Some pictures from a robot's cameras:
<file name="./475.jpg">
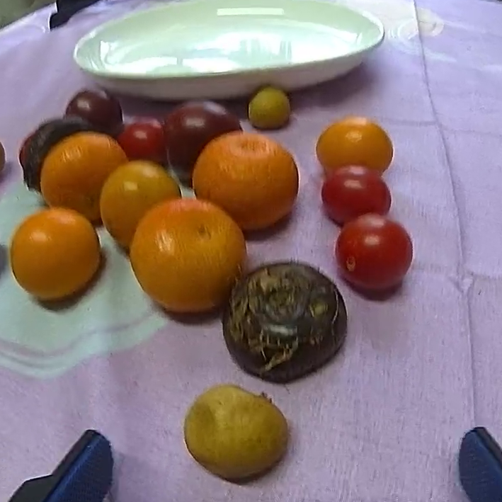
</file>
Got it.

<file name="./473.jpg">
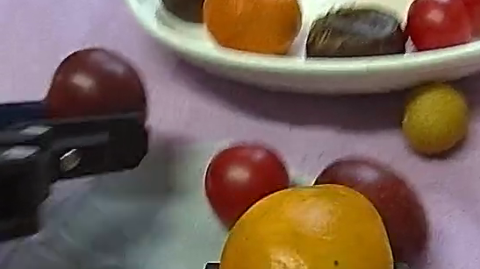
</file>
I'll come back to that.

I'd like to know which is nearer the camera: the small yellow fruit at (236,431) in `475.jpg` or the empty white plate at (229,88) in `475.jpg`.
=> the small yellow fruit
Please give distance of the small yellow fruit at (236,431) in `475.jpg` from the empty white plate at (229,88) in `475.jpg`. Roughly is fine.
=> about 208 mm
